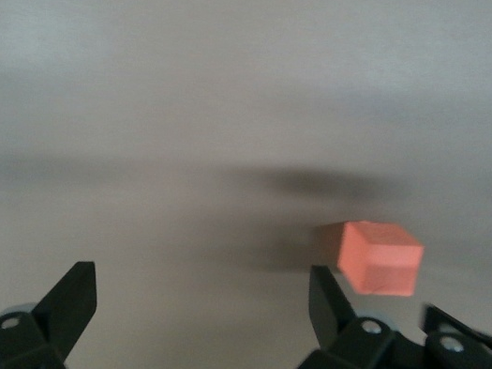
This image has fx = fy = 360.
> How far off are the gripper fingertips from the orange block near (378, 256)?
Approximately 279mm
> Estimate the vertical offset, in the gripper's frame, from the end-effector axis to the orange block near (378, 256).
Down by 71mm
